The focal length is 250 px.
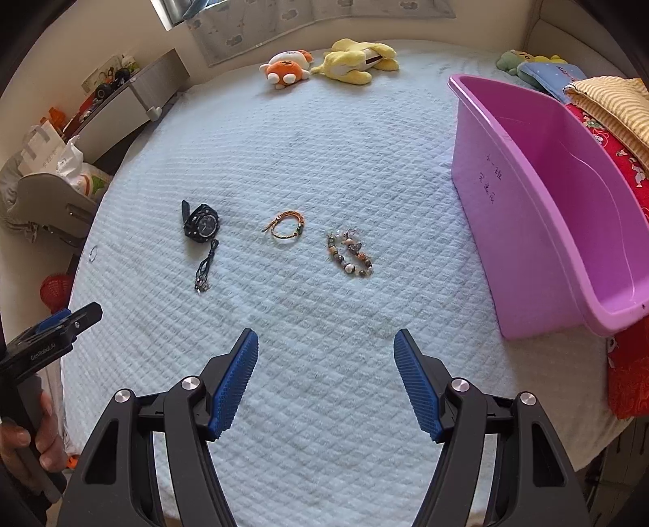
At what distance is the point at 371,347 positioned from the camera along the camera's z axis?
0.291 metres

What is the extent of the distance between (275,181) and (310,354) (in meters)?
0.308

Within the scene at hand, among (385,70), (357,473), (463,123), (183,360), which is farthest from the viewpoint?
(385,70)

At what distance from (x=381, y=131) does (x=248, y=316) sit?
426 millimetres

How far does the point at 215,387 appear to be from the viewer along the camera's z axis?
7.3 centimetres

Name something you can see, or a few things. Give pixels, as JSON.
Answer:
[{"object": "blanket", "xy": [613, 105]}]

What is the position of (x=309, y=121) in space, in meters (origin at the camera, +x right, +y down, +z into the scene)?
(-0.038, -0.351, 0.486)

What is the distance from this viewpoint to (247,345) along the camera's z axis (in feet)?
0.331

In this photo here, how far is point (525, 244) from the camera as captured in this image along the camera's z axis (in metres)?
0.179

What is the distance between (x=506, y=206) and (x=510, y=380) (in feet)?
0.710

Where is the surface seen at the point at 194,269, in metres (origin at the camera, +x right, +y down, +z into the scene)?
(-0.222, -0.013, 0.381)

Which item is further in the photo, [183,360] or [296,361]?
[183,360]

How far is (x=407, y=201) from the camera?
0.364 m

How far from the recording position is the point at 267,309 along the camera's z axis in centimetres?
33.0

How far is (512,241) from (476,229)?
0.342 feet

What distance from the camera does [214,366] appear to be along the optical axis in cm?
8.3

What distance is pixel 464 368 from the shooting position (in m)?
0.258

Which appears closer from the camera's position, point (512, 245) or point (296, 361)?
point (512, 245)
